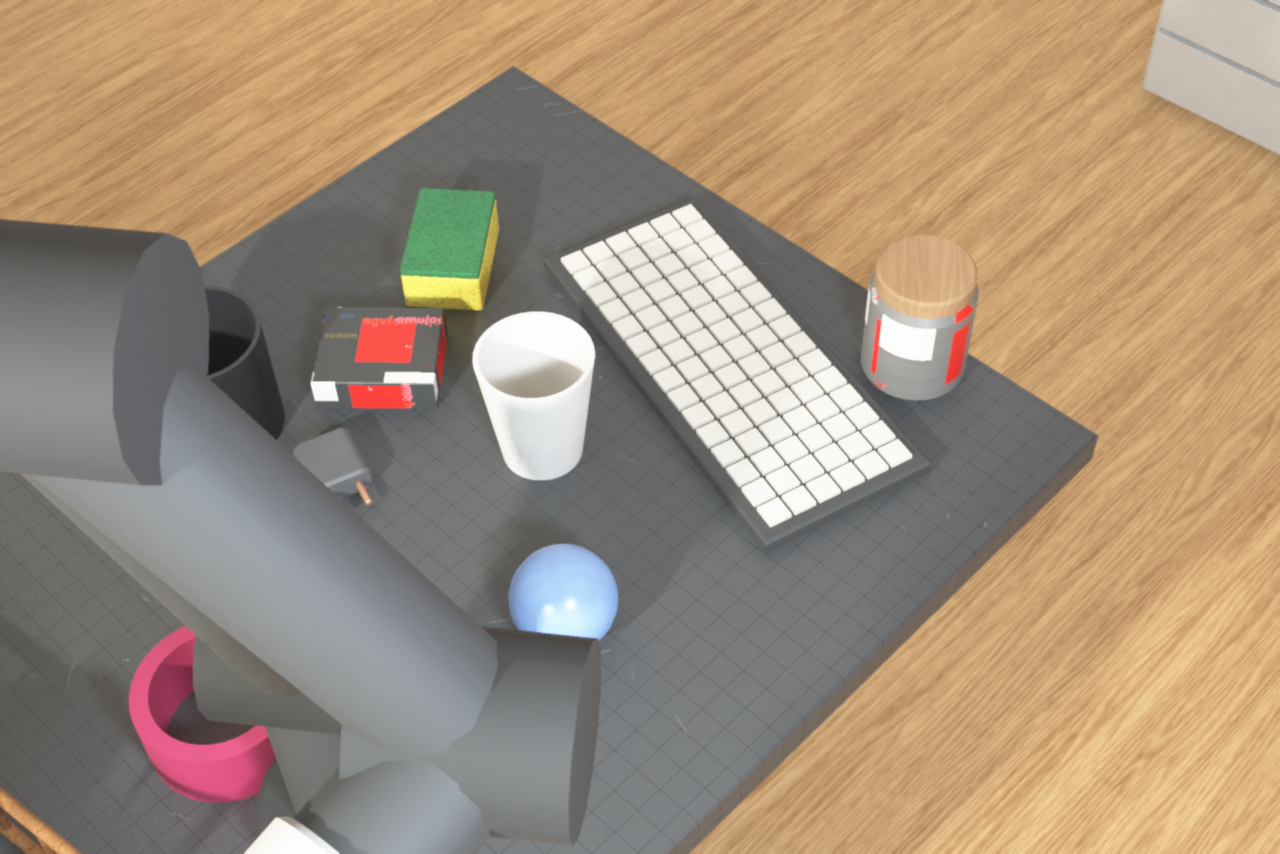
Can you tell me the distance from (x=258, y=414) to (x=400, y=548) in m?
0.133

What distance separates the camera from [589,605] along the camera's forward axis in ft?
3.404

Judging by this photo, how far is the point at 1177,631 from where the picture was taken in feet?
6.161

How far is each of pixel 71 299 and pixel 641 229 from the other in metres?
0.818

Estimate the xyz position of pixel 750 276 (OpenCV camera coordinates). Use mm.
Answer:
(80, -109, 1263)

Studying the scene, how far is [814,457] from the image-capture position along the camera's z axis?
1.158m

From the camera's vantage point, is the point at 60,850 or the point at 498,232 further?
the point at 498,232

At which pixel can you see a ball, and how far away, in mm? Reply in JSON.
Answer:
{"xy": [564, 593], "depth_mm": 1033}

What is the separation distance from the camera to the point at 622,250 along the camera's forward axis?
1283 millimetres

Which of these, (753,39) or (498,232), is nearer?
(498,232)

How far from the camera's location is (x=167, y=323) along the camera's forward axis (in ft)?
1.758

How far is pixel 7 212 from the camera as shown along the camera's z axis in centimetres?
233.3

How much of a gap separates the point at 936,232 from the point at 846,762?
792 mm

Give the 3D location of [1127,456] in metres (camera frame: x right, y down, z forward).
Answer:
(0.566, 0.034, 2.032)

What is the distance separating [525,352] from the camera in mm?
1156

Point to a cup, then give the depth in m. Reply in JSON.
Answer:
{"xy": [536, 371], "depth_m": 1.169}

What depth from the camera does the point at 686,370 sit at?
120.6cm

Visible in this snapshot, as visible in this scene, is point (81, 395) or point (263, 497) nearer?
point (81, 395)

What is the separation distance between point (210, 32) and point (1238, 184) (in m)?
1.471
